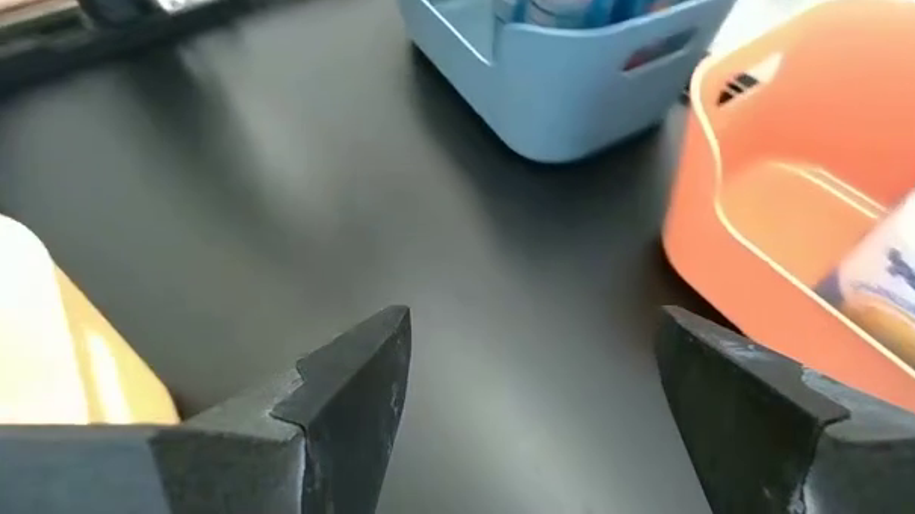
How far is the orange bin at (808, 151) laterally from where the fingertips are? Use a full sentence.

The sideways correction needed to align the end effector with the orange bin at (808, 151) is 21.7 centimeters to the right.

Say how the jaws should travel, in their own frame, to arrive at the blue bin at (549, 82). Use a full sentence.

The fingertips will meet the blue bin at (549, 82) after a gripper-frame move of 2.7 centimeters to the right, 4.4 centimeters up and 21.0 centimeters forward.

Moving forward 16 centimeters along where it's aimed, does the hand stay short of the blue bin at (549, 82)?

yes

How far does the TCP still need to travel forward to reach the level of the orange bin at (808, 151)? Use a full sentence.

The forward distance from the fingertips along the gripper's axis to the orange bin at (808, 151) is 25.1 centimeters.

